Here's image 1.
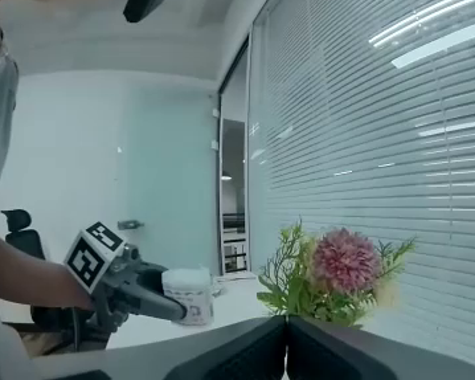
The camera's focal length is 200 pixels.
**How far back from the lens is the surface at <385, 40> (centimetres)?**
35.2

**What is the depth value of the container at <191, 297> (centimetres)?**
27.1

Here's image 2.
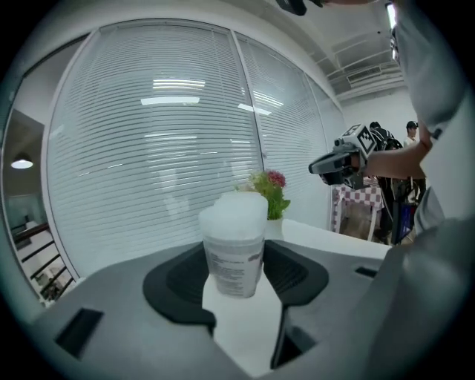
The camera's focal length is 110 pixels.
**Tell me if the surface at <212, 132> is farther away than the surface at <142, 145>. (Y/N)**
Y

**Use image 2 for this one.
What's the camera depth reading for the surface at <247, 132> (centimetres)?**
57.4

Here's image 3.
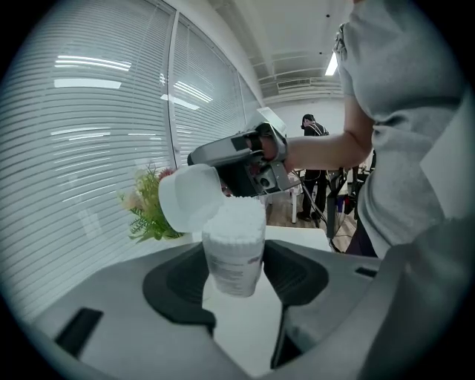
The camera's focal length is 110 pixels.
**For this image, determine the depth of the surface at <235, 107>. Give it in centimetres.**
112.2

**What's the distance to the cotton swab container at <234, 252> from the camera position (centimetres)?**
6.5

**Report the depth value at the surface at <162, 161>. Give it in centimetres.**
42.5

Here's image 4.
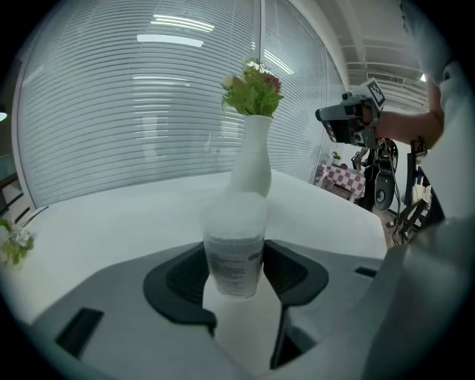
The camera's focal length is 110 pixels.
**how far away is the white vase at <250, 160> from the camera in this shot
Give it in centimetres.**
23.0

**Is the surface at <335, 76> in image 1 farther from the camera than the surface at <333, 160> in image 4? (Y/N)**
N

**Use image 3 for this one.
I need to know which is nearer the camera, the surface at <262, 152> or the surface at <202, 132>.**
surface at <262, 152>

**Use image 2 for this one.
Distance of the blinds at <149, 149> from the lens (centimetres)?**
35.5

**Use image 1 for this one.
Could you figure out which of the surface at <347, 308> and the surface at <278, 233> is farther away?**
surface at <278, 233>

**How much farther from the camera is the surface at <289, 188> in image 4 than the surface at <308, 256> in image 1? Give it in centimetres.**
21.8

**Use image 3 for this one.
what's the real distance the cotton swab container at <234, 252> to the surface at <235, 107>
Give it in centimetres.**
144.4

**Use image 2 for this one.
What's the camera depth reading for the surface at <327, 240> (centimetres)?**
40.3

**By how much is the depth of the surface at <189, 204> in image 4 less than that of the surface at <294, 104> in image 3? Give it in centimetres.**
258.1

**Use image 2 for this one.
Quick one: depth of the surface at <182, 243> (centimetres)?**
42.9

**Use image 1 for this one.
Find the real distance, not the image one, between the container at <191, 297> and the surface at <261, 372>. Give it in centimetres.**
22.5

